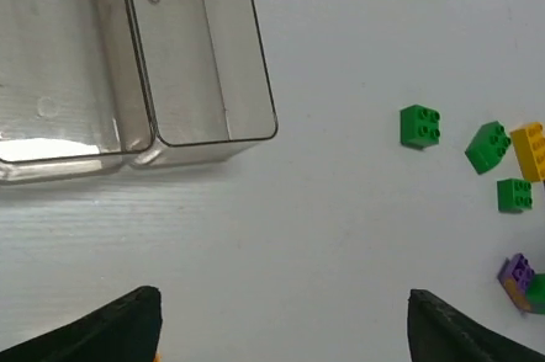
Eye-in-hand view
(1) With only leftward moves allowed in the camera's view, which of the green square brick at column 514, row 191 or the green lego at column 419, row 120 should be moved to close the gap between them?
Solution: the green square brick
(2) If I crop the image to keep only what lies left of the gripper, will the green lego at column 419, row 120 still be in the crop?
Solution: no
(3) With image rows numbered from the top starting at zero, is the row number of the green square brick at column 514, row 191 smaller than that of the green lego at column 419, row 120?
Solution: no
(4) Say someone nudges the green square brick at column 514, row 191 straight toward the middle of the picture. Would it slide right or left?
Solution: left
